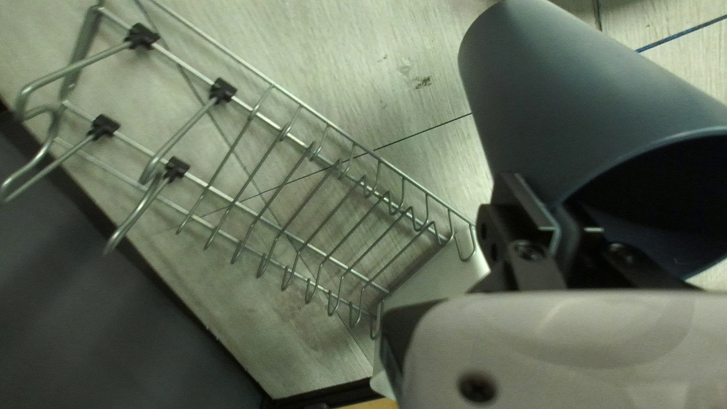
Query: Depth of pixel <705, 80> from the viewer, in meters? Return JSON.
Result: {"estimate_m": 0.318}
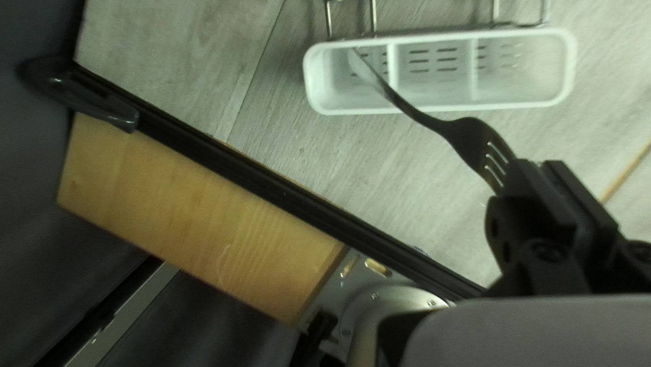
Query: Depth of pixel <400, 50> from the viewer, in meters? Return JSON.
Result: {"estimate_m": 0.369}
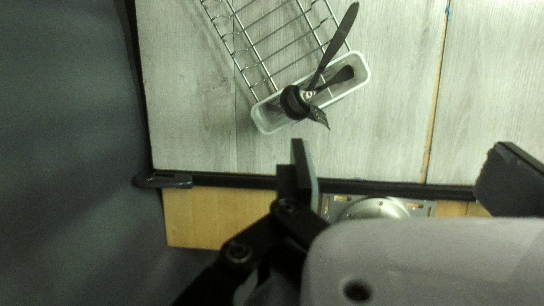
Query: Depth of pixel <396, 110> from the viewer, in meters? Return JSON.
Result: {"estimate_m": 0.476}
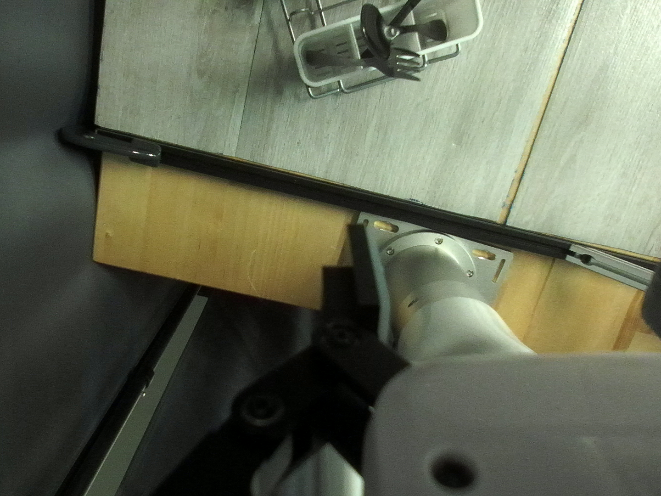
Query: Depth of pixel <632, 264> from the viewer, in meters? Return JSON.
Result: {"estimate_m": 0.536}
